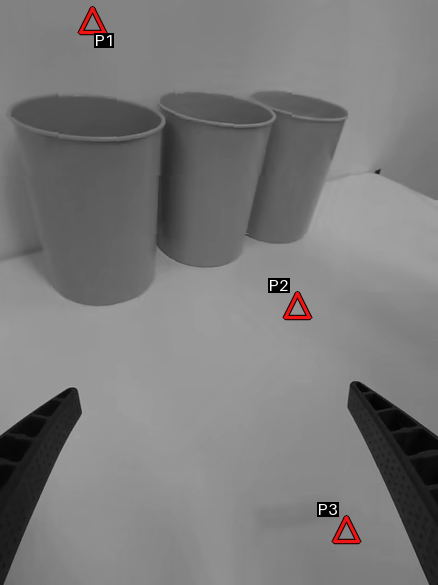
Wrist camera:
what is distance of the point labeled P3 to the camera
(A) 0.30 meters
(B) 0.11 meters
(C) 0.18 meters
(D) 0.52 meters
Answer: (A)
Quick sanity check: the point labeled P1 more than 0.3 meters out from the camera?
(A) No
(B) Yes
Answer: (B)
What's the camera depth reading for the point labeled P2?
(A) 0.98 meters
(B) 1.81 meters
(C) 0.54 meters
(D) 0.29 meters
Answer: (C)
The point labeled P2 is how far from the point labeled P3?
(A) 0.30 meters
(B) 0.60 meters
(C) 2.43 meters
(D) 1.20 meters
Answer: (A)
